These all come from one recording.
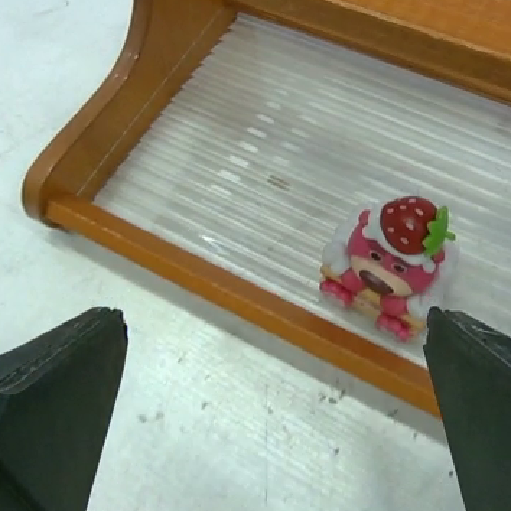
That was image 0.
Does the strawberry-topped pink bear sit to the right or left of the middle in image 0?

right

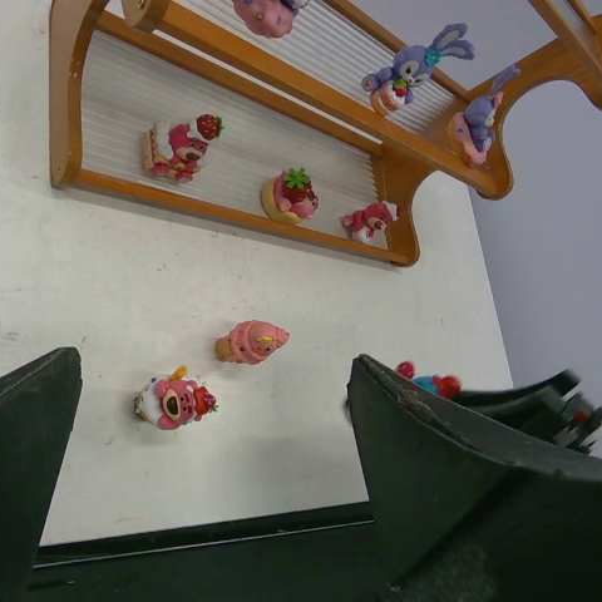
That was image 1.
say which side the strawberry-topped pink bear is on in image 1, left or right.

left

